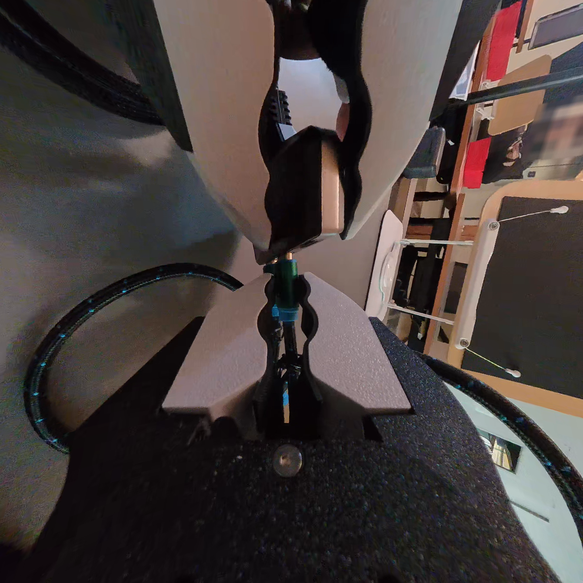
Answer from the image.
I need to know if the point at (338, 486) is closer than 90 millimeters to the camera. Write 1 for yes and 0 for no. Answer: 1
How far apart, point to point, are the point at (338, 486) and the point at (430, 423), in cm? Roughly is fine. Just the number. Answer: 3
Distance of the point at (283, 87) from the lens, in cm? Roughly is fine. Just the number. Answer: 19
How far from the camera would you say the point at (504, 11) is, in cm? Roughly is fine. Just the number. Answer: 143
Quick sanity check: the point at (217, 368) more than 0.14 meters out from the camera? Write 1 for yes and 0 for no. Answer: 0
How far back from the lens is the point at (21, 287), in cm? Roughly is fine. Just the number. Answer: 10
